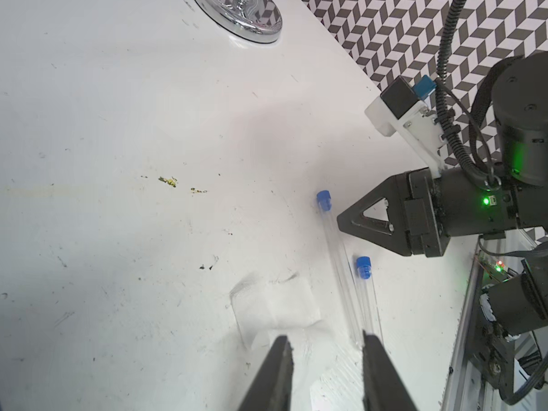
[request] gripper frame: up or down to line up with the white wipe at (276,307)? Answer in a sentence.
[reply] Shift down.
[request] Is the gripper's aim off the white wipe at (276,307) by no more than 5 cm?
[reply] No
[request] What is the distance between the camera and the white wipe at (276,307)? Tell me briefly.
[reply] 26.1 cm from the camera.
